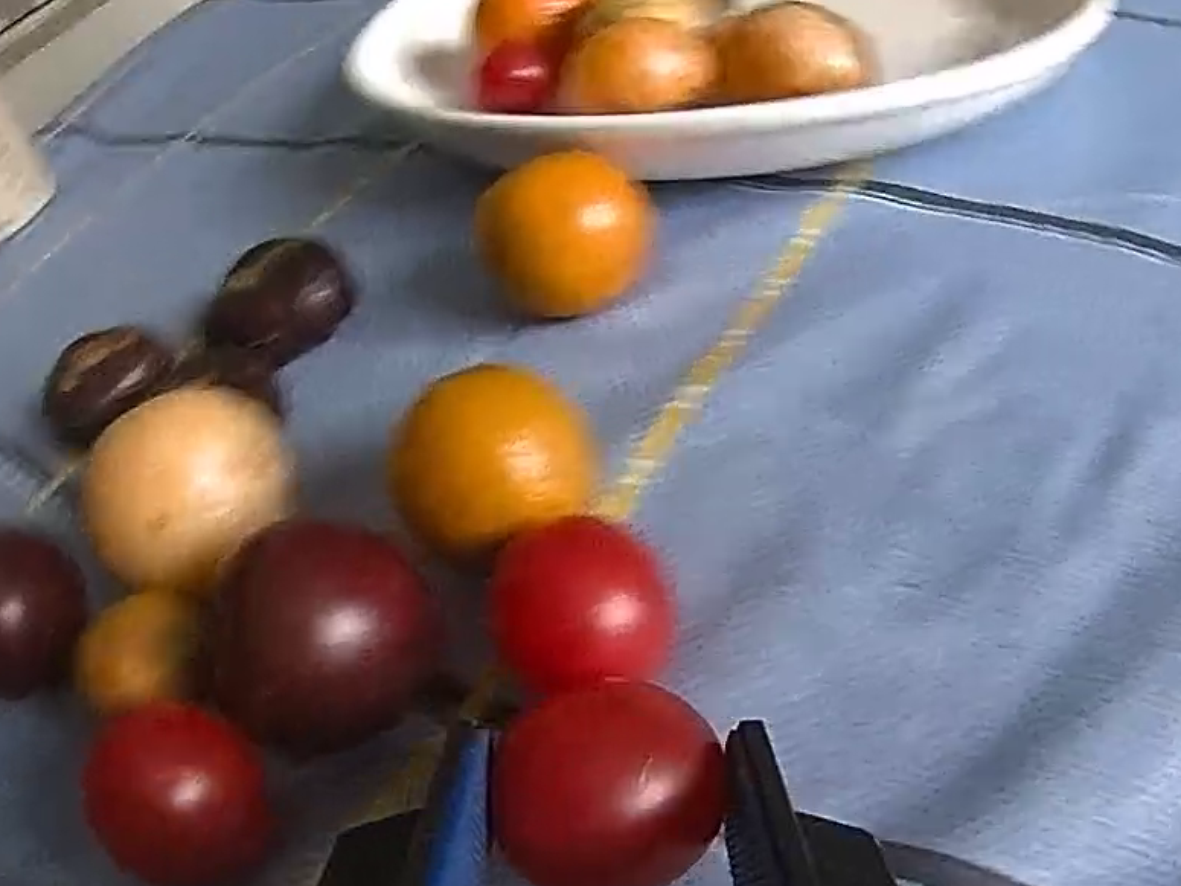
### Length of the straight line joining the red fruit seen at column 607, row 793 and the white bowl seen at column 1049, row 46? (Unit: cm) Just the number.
20.8

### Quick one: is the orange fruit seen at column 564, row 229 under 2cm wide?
no

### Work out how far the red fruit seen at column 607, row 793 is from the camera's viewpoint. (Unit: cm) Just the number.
11.0

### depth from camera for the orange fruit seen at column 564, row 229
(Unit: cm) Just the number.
19.6

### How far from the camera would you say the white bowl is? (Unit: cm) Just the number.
19.8

